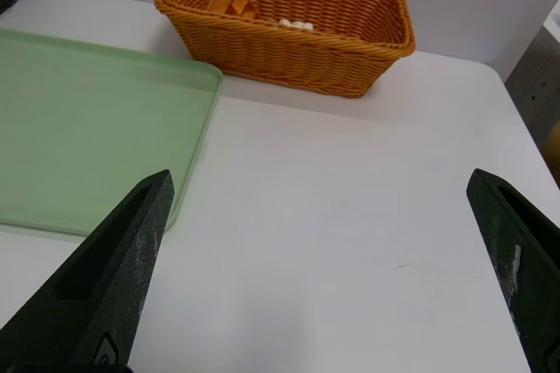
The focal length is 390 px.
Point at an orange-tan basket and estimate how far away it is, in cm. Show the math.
Location: (295, 59)
Edge pixels: (182, 40), (415, 40)
Size in pixels = 415 - 182 = 233 px
Physical size: about 26.6 cm
Distance from the camera = focal length * physical size / size in pixels = 390 * 26.6 / 233 = 44.5 cm
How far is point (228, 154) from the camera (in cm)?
39.3
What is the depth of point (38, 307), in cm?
6.9
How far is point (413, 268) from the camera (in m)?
0.334
